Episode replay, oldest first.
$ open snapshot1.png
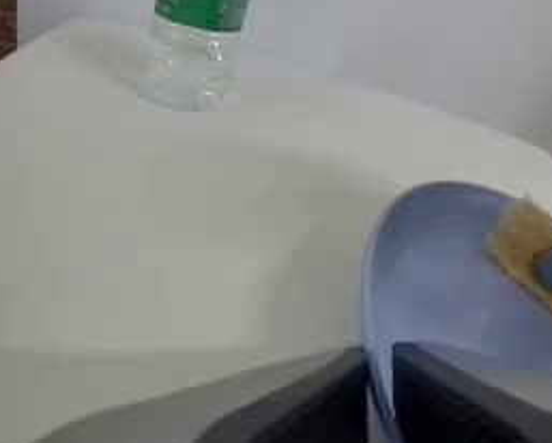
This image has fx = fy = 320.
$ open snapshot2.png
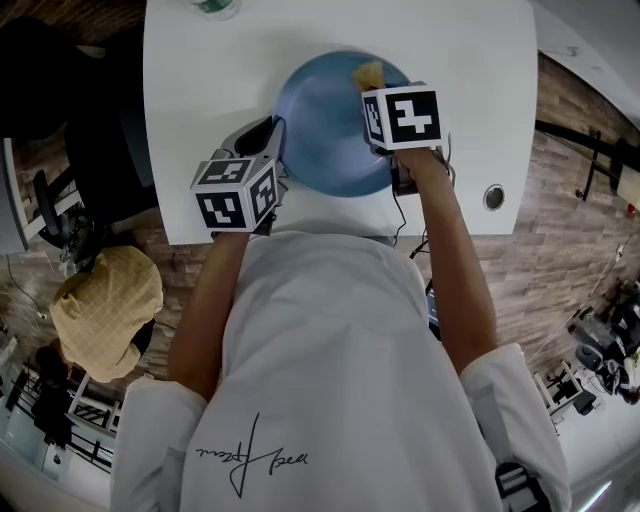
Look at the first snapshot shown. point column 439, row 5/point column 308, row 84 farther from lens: Point column 439, row 5
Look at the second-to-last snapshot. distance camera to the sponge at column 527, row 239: 177 mm
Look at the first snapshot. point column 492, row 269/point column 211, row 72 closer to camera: Point column 492, row 269
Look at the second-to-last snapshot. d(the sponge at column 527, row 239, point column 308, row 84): 285 mm
